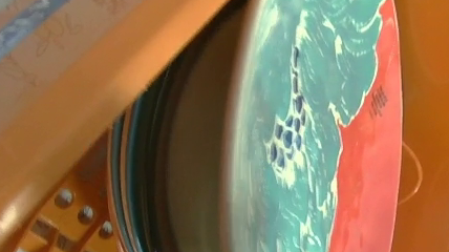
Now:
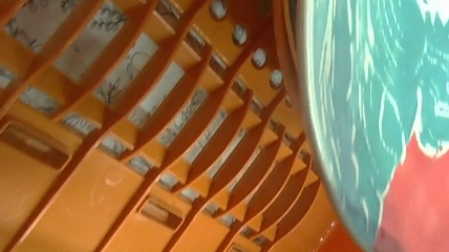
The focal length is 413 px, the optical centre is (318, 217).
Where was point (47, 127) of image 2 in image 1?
out of view
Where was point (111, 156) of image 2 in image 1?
out of view
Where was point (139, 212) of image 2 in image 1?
out of view
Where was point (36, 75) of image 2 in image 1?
out of view
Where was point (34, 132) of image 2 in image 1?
out of view
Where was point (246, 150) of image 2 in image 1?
out of view
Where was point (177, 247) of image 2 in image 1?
out of view
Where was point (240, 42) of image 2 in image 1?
[87, 221]
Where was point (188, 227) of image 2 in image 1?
out of view
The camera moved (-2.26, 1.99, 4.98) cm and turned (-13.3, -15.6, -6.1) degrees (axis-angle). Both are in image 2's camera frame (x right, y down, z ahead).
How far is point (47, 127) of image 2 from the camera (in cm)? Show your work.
Same point in image 1: out of view, so can't triangulate
Estimated depth ≈ 15.3 cm
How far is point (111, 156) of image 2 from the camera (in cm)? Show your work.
Same point in image 1: out of view, so can't triangulate
Estimated depth ≈ 17.4 cm
